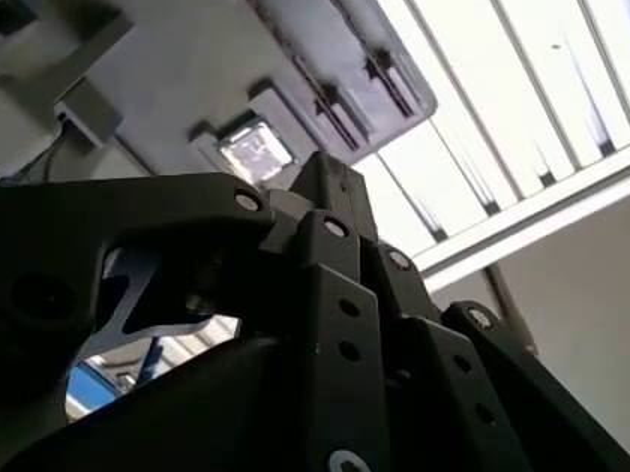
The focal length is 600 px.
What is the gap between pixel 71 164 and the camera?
30.9 cm

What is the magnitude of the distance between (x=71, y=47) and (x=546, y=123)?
0.938ft

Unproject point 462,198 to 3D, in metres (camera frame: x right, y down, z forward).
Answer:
(0.098, -0.025, 0.395)

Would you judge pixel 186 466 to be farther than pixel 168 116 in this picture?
No

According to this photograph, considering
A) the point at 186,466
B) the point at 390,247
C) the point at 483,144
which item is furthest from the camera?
the point at 483,144

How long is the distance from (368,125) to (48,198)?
285 mm

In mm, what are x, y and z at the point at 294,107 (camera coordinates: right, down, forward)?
(-12, -76, 348)

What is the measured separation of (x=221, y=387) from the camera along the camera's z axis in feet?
0.251

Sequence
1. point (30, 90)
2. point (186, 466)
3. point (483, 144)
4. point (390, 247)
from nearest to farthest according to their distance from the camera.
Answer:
point (186, 466), point (390, 247), point (30, 90), point (483, 144)

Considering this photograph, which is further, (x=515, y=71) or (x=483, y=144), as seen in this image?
(x=483, y=144)

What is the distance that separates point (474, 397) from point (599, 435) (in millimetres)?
25

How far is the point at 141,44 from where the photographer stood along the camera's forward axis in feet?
1.074

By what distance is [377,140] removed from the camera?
36.0 cm

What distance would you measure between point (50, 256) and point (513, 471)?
0.064 m

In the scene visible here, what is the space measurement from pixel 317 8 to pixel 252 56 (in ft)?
0.148

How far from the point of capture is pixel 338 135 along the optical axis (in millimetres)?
356

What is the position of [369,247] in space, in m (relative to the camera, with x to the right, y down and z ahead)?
(0.012, 0.002, 0.126)

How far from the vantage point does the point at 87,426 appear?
0.208 feet

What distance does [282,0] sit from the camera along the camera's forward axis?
314mm

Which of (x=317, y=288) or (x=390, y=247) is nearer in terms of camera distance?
(x=317, y=288)

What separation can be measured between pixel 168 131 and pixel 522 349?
0.289 m

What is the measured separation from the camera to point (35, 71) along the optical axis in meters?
0.336

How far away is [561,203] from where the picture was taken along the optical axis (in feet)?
1.316
